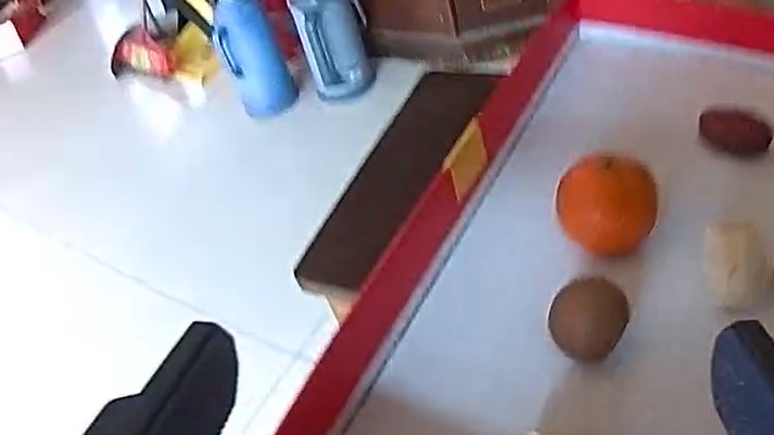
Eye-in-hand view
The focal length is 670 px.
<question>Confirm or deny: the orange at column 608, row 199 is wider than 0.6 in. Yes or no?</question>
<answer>yes</answer>
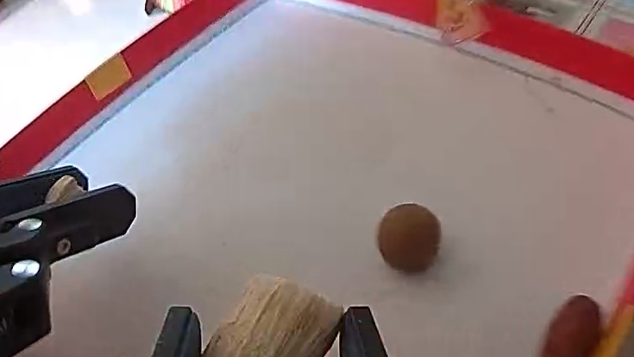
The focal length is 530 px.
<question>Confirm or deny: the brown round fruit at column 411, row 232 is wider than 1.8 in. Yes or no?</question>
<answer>no</answer>
